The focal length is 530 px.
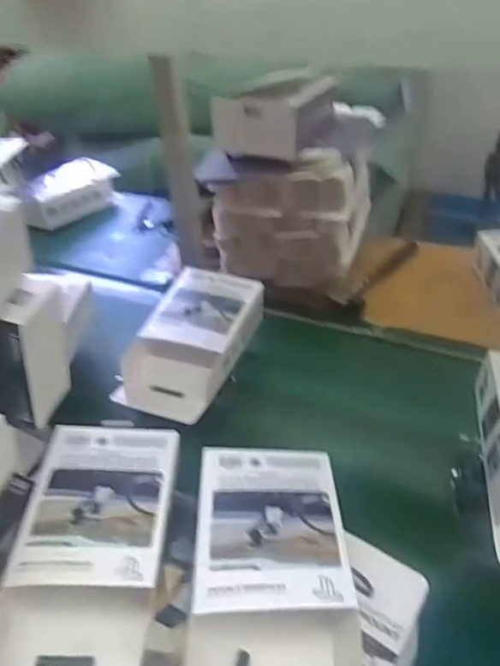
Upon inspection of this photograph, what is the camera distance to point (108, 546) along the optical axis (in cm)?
47.7

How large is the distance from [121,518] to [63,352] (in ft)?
0.580

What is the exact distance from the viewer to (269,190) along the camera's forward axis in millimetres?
921

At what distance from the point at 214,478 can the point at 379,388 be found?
400 millimetres

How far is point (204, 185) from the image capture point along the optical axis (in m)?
0.985

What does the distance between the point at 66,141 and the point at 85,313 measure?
1.842m

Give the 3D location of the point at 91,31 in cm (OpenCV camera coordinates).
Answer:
(-65.8, -125.0, 220.4)

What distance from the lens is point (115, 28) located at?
223.3 cm

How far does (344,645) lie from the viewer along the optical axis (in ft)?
1.484

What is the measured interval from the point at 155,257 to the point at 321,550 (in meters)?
0.885

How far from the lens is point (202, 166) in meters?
0.989

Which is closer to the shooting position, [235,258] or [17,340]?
[17,340]

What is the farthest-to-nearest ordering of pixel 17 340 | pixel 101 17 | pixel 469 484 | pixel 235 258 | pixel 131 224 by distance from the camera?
pixel 101 17
pixel 131 224
pixel 235 258
pixel 469 484
pixel 17 340

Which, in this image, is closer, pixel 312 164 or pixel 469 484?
pixel 469 484

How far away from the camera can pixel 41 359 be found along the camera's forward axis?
0.505 metres

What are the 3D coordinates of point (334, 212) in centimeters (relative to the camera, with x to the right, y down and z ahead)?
(14.4, -20.5, 90.7)

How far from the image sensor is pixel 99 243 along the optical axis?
4.147 feet

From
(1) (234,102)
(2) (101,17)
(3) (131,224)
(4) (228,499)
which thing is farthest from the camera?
(2) (101,17)

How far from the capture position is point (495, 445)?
619mm

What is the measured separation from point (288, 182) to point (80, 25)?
1.779 metres

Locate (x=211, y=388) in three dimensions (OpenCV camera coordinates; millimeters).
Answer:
(-53, 75, 723)

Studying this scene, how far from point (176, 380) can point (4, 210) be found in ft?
1.225

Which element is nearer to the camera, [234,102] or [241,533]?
[241,533]
